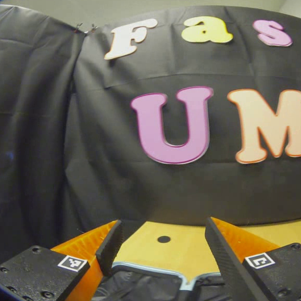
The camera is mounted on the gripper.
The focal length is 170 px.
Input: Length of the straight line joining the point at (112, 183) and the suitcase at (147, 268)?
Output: 46.6 centimetres
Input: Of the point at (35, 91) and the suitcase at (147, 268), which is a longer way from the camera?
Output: The point at (35, 91)
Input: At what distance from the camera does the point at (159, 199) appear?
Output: 66.5 centimetres
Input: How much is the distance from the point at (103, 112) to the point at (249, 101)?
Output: 59.3 centimetres
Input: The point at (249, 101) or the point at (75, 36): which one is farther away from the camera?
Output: The point at (75, 36)
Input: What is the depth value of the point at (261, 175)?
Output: 50.2 centimetres
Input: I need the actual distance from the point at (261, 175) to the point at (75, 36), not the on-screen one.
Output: 125.4 centimetres
